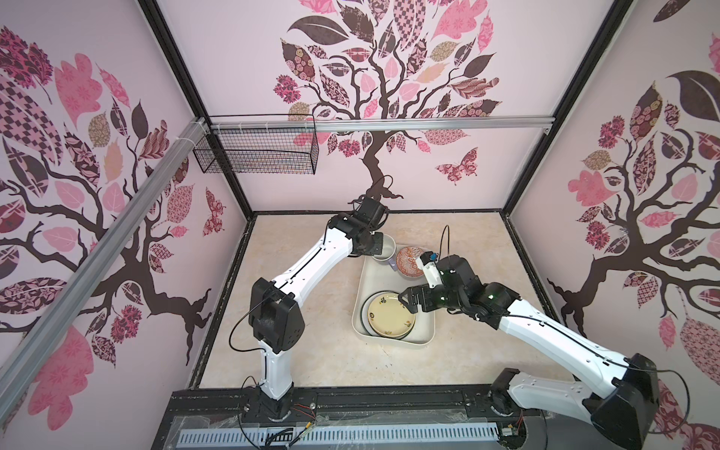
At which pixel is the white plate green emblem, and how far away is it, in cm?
(365, 306), 91.7 cm
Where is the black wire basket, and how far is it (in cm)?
(220, 151), 98.3 cm
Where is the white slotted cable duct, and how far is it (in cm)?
(482, 430), 72.3 cm
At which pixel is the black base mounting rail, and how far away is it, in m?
(237, 407), 0.758 m
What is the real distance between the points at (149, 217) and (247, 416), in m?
0.589
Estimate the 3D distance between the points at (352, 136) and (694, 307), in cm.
99.9
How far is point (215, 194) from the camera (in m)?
0.994
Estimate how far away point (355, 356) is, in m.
0.845
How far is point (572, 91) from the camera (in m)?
0.852
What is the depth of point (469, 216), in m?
1.205
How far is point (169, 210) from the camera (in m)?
0.776
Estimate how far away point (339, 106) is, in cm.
90.8
